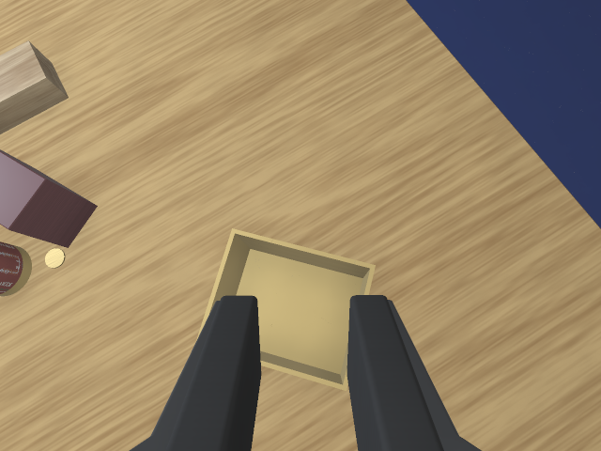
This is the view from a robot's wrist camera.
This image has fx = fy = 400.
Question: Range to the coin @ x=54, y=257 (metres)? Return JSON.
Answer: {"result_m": 0.486}

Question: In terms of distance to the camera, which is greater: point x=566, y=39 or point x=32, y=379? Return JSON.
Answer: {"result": "point x=566, y=39"}

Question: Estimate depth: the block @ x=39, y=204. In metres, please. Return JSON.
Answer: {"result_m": 0.417}

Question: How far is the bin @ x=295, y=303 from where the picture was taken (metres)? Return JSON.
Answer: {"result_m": 0.453}

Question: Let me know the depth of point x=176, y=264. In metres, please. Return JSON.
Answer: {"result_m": 0.476}

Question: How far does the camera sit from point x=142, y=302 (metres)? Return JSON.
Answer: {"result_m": 0.468}

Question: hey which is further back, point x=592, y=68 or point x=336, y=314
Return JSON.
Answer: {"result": "point x=592, y=68"}

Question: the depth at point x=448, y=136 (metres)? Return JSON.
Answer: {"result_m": 0.493}

